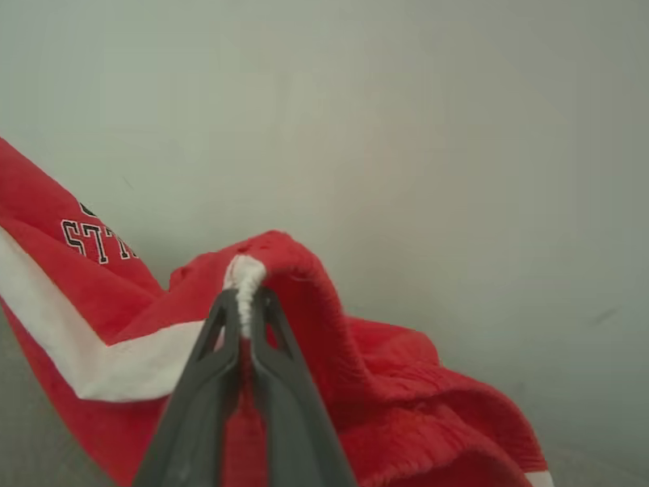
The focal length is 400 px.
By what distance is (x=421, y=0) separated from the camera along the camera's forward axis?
0.787ft

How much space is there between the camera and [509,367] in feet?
1.064

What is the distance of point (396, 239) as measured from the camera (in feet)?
1.050

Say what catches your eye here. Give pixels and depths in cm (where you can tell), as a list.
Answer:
- pale wall (471, 90): 25.0 cm
- garment (391, 390)

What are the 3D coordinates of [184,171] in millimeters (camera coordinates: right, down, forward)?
(-145, -75, 398)

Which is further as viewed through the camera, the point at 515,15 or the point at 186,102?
the point at 186,102

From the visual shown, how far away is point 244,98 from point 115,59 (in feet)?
0.541

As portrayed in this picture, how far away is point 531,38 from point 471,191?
9.1 centimetres

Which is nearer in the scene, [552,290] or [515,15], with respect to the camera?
[515,15]

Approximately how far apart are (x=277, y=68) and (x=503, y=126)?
0.160 meters

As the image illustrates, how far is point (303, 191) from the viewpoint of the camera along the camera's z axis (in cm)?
34.0

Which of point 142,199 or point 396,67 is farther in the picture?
point 142,199

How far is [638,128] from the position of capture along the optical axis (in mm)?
224

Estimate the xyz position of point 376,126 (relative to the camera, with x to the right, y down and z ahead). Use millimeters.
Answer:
(35, -81, 286)

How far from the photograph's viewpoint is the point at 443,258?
310 millimetres

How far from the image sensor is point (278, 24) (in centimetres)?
28.4

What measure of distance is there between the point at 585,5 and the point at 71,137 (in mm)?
518

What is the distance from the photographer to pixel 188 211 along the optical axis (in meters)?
0.423
